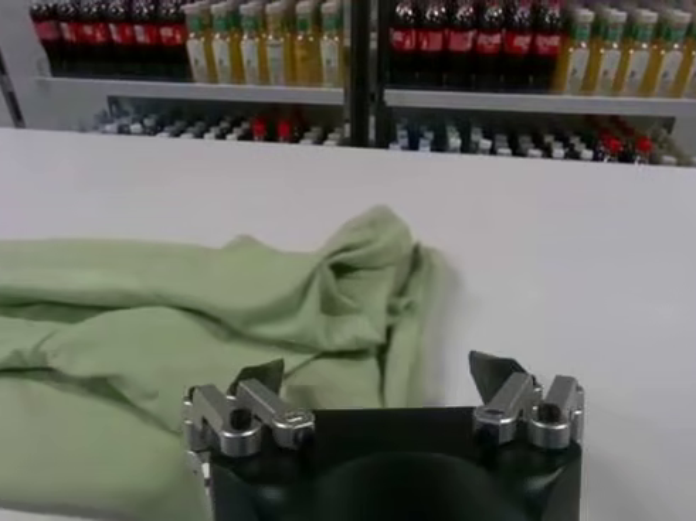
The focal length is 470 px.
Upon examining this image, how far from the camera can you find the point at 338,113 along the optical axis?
4.776 feet

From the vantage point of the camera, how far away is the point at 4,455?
224 mm

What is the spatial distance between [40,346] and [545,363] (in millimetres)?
293

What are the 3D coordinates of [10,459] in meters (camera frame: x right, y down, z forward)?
(-0.158, 0.093, 0.222)

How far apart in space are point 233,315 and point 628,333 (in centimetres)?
24.6

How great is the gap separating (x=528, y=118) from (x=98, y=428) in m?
1.44

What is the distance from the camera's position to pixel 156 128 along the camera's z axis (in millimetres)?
1458

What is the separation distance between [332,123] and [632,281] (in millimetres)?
1254

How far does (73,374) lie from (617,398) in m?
0.29

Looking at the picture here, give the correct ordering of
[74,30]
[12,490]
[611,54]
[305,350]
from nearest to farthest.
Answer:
[12,490], [305,350], [611,54], [74,30]

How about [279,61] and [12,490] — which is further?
[279,61]

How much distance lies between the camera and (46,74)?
1356 mm

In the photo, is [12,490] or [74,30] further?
[74,30]

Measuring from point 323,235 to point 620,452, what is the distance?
0.26 m

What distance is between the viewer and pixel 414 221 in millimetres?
414

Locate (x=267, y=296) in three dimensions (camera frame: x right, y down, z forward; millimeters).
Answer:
(-49, 22, 285)

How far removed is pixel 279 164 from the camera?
53.3 centimetres

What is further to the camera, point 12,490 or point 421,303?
point 421,303

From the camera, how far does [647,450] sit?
0.698ft

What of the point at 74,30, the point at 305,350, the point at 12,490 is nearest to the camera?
the point at 12,490

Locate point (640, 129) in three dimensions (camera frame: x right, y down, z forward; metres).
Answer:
(0.878, -0.394, 1.350)

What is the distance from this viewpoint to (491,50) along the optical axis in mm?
1145

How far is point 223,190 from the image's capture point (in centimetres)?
47.4
